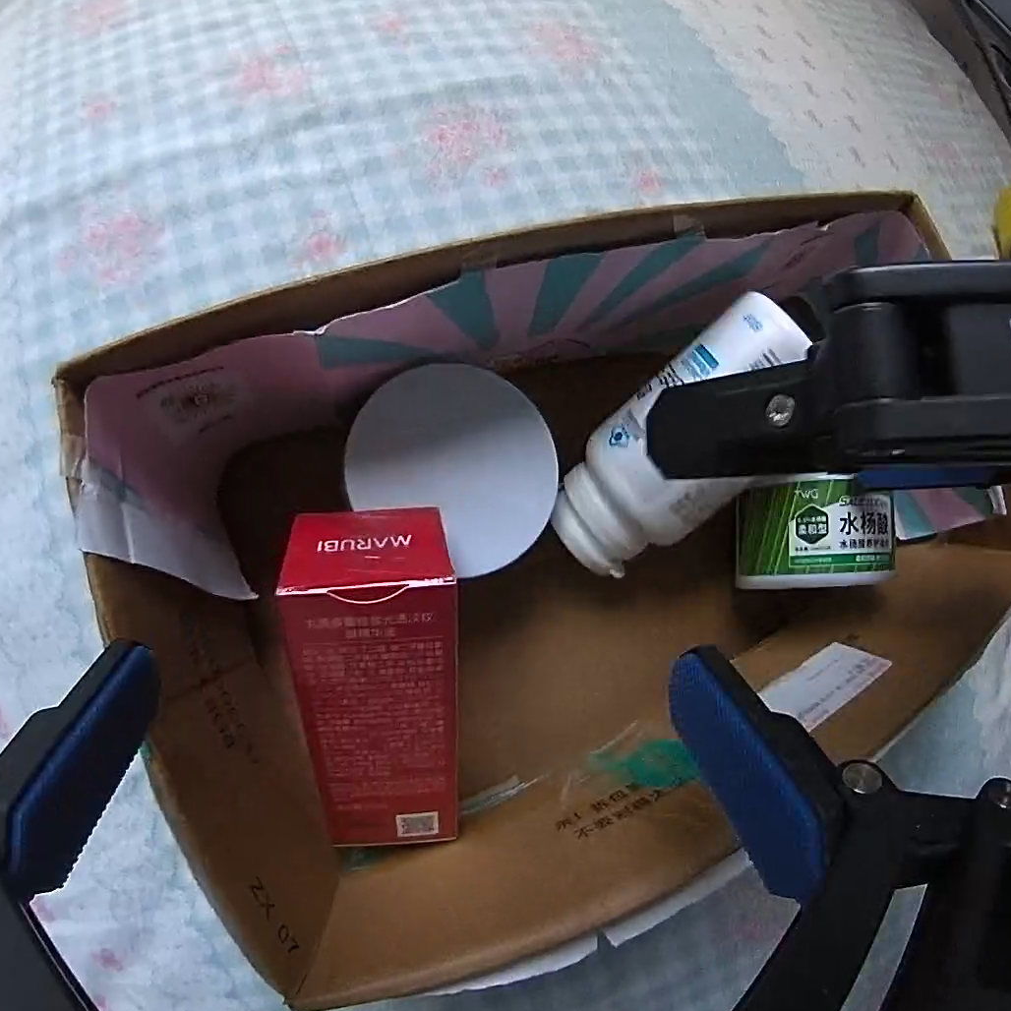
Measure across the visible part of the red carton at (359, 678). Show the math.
Physical size ≈ 3.9 cm
Edge pixels: (293, 681), (454, 674)
Size in pixels = √((454 - 293)² + (681 - 674)²) = 161 px
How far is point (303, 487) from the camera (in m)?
0.213
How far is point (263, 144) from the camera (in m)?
0.245
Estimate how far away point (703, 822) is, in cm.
13.0
